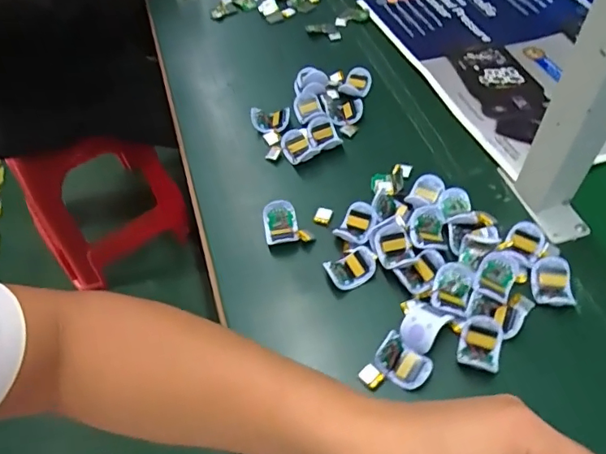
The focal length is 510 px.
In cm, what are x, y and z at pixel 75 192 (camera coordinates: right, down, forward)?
(-70.6, -10.6, 159.0)

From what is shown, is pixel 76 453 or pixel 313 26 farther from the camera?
pixel 313 26

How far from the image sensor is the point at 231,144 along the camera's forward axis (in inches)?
23.16

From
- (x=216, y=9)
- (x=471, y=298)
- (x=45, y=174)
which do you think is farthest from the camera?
(x=45, y=174)

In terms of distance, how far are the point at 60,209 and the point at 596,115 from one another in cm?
113.7

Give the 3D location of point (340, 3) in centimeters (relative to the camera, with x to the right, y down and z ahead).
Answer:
(5.2, -30.9, 70.5)

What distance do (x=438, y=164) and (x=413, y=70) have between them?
0.148 meters

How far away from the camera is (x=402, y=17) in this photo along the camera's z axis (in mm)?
695

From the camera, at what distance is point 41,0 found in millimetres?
783

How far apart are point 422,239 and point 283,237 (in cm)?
12.6

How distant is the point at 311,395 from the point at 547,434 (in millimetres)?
126

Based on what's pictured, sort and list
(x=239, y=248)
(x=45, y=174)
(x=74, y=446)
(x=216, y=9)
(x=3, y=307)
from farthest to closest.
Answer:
(x=45, y=174) > (x=216, y=9) > (x=239, y=248) > (x=74, y=446) > (x=3, y=307)

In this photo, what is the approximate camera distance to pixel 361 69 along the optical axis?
601 millimetres

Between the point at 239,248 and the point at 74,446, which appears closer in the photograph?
the point at 74,446

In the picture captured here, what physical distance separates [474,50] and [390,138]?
18.7 centimetres

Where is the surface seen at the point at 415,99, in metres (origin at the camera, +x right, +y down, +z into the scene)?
(0.131, -0.148, 0.591)

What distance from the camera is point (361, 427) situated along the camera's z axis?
277mm

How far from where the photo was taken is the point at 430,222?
1.520ft

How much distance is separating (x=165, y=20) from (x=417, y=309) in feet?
2.001

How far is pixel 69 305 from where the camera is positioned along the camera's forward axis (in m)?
0.341

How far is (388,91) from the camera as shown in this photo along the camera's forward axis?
1.958 ft

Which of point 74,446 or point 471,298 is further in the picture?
point 74,446

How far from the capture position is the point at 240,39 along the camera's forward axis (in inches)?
27.32
